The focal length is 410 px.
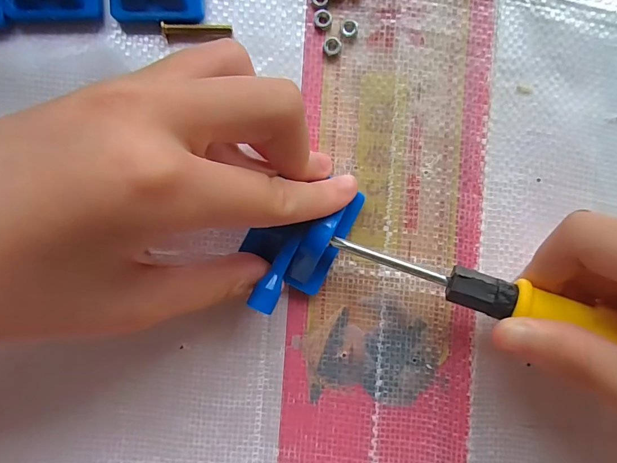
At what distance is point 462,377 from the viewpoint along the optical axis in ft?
0.518

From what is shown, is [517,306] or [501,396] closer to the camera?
[517,306]

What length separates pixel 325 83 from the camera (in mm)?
162

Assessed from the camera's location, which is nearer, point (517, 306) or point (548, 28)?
point (517, 306)

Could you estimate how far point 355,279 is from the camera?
0.534 feet

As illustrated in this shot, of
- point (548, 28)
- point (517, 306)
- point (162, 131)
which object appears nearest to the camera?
point (162, 131)

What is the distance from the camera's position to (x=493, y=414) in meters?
0.159

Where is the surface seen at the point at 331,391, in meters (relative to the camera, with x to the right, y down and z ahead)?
(0.009, 0.063, 0.164)

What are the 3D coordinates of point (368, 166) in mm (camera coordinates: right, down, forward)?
(24, -26, 161)

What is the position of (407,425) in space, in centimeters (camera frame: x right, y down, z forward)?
(3.9, 7.6, 16.0)

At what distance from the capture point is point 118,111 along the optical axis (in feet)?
0.332

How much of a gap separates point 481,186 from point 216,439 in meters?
0.143

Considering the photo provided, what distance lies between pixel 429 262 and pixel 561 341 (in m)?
0.056

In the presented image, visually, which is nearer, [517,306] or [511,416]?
[517,306]

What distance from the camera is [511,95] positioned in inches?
6.14

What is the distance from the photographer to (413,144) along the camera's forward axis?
0.524 ft

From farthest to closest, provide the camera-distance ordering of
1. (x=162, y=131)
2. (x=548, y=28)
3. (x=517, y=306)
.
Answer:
(x=548, y=28) → (x=517, y=306) → (x=162, y=131)

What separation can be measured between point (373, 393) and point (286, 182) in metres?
0.090

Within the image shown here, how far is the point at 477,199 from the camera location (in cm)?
15.6

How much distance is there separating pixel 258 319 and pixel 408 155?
0.088 meters

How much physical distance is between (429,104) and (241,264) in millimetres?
96

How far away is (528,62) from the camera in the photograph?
0.156 meters
